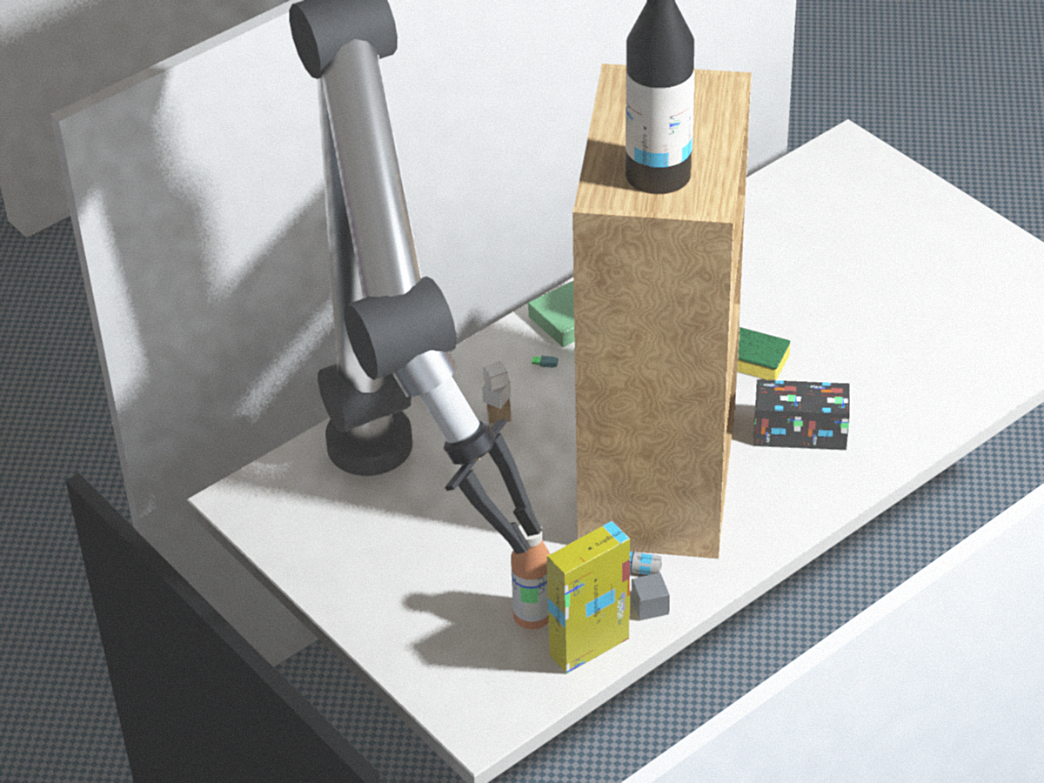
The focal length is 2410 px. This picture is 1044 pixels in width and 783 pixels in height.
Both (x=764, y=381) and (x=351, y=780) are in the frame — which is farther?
(x=764, y=381)

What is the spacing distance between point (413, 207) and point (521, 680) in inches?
30.59

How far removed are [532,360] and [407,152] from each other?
338 millimetres

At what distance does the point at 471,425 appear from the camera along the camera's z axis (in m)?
2.706

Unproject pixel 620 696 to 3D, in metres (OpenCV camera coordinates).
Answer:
(0.152, 0.470, 3.722)

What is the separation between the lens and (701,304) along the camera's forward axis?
281.5cm

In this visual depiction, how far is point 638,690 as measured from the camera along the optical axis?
146.84 inches

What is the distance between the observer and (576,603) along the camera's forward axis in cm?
290.1

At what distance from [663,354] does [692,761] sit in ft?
1.773

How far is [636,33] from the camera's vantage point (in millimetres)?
2643

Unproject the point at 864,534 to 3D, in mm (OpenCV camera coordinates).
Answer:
(561, 235, 3954)

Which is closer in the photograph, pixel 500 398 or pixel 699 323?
pixel 699 323

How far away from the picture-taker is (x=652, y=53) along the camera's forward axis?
2.636 m

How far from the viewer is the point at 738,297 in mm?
3169

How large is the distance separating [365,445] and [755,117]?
0.996m

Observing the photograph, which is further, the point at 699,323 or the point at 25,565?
the point at 25,565

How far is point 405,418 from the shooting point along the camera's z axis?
3.265m
